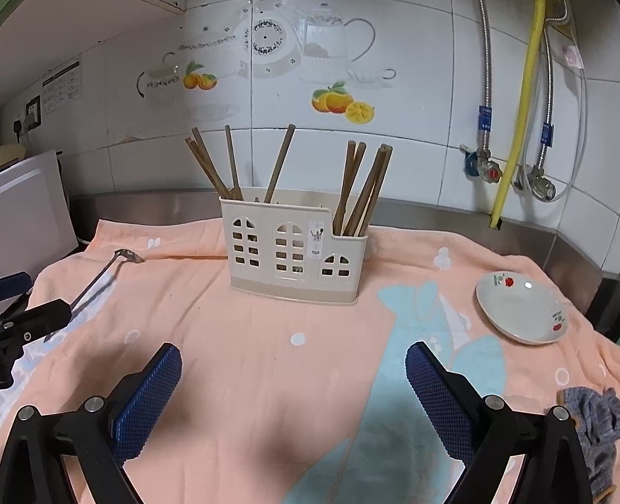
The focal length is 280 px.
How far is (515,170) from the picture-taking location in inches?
15.65

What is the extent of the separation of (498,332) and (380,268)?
23.1 centimetres

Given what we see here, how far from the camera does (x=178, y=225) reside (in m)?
0.49

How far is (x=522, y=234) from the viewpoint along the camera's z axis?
431 millimetres

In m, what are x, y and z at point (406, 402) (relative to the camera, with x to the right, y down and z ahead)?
(0.104, 0.155, 0.250)

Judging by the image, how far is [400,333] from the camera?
344 mm

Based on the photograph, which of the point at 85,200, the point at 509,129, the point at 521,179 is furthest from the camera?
the point at 85,200

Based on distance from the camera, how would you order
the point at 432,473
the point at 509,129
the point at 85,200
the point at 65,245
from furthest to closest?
the point at 85,200 → the point at 65,245 → the point at 509,129 → the point at 432,473

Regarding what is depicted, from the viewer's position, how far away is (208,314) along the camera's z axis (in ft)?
1.16

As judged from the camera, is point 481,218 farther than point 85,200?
No

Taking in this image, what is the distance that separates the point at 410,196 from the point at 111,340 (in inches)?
20.19

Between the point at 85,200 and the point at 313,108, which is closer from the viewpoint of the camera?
the point at 313,108

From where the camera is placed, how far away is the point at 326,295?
38.6cm

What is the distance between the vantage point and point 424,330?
0.35m

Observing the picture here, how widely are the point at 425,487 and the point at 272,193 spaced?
0.39 metres

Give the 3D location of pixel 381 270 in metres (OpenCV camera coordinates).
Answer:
(0.124, 0.031, 0.471)

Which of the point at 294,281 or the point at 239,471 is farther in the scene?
the point at 294,281

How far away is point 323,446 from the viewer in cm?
20.7

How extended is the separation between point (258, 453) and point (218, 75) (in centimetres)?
52.1

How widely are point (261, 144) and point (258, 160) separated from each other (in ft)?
0.10

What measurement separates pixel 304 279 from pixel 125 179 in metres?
0.44

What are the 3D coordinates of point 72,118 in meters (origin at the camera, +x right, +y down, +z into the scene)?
(-0.532, -0.321, 0.410)

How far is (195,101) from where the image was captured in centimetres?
40.7
